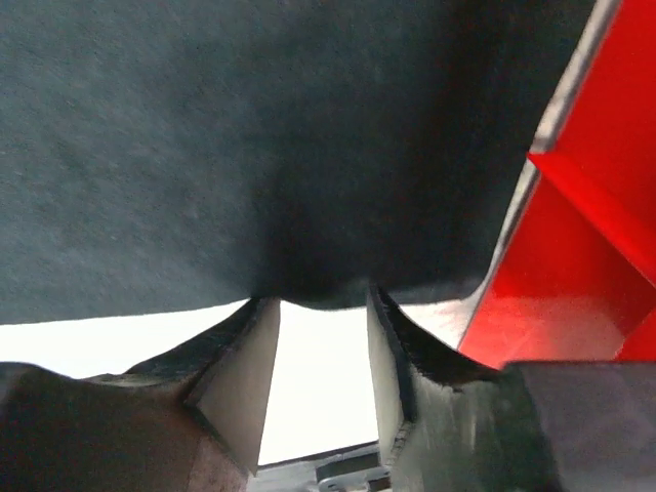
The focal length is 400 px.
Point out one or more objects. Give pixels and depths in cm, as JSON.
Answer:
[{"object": "red plastic bin", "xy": [584, 256], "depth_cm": 11.2}, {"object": "black t-shirt", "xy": [256, 133], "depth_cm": 10.7}]

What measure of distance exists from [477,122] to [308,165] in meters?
0.051

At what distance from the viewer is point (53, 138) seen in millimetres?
98

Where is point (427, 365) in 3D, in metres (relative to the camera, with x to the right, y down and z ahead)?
(0.017, 0.023, 0.077)

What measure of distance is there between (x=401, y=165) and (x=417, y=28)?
38 mm

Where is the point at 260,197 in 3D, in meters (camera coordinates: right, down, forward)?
(-0.022, -0.014, 0.120)

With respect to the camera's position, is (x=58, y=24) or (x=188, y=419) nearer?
(x=188, y=419)

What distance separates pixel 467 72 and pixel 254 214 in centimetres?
7.2

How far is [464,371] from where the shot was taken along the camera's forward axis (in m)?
0.072

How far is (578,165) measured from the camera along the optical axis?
0.367 ft

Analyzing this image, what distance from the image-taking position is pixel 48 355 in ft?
0.489

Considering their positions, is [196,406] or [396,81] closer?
[196,406]

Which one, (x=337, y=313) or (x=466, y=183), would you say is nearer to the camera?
(x=466, y=183)

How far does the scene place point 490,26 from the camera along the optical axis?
0.099 m

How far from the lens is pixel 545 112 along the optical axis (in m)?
0.118

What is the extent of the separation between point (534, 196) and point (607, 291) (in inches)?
1.66

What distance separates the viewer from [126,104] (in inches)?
3.76

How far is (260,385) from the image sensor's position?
112 mm
